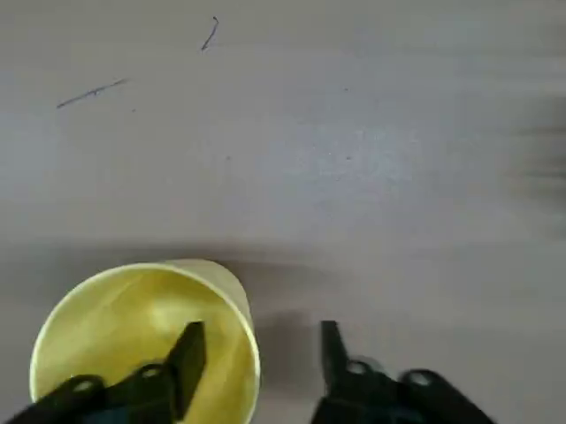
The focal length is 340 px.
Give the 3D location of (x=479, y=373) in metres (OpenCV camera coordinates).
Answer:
(0.115, 0.094, 0.199)

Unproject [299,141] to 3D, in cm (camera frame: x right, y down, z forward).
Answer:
(0.9, -4.1, 19.6)

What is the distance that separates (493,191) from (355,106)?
3.74 inches

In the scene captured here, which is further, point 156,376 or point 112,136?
point 112,136

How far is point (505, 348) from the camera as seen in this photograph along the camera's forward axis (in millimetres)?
200

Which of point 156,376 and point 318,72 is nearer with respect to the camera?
point 156,376

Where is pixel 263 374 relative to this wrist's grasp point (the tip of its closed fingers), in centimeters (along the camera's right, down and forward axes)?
(-0.3, 3.8, 4.0)

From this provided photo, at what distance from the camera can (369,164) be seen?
19.7 centimetres

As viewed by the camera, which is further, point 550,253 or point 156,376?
point 550,253

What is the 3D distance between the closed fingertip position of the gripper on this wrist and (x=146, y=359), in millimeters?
63

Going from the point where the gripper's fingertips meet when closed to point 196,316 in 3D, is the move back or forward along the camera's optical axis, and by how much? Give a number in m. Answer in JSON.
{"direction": "forward", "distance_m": 0.034}

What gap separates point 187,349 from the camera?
0.124m

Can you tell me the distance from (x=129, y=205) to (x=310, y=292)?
11.4 cm

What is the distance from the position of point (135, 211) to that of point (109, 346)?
7.5 centimetres

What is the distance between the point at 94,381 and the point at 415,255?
16.6cm

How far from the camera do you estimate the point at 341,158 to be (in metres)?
0.196

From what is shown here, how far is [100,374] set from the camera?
13.8cm

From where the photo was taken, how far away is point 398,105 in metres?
0.197

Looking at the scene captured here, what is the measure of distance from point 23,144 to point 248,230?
13.5 centimetres

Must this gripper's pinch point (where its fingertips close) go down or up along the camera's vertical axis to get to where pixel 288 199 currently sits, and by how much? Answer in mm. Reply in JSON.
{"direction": "up", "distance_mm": 63}

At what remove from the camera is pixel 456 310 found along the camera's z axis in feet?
0.652

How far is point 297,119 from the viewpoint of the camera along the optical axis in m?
0.196

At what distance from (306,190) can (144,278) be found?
0.099 m

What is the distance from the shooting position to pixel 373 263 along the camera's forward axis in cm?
19.7

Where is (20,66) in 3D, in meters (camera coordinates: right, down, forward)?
(-0.147, -0.082, 0.191)
